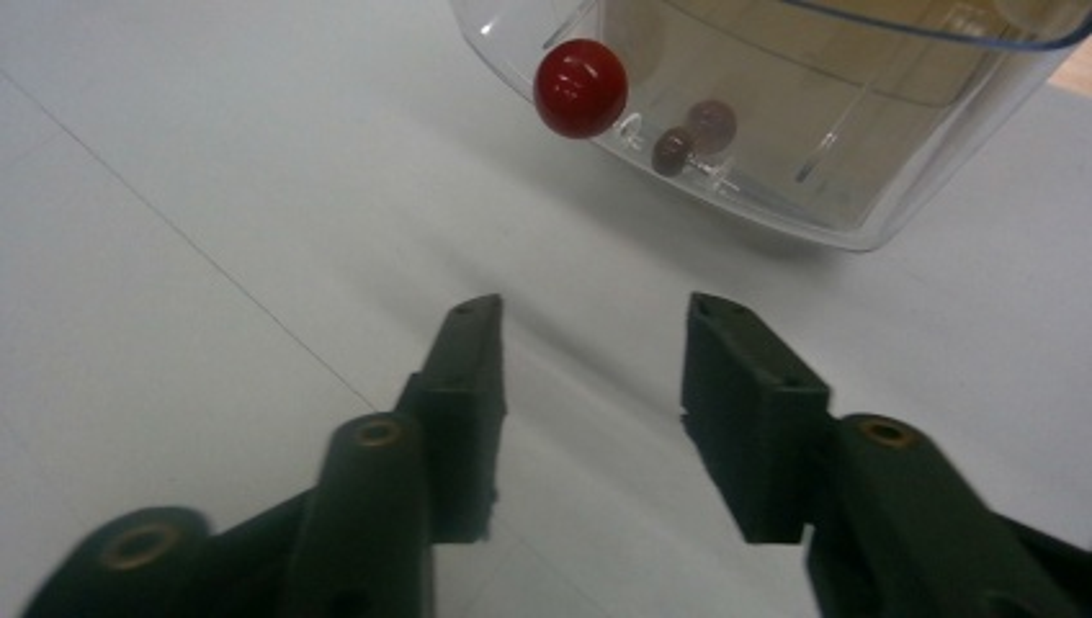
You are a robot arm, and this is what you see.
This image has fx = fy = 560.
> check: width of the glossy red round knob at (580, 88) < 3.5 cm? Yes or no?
Yes
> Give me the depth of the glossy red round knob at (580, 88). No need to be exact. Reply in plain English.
The camera is 10 cm from the glossy red round knob at (580, 88).
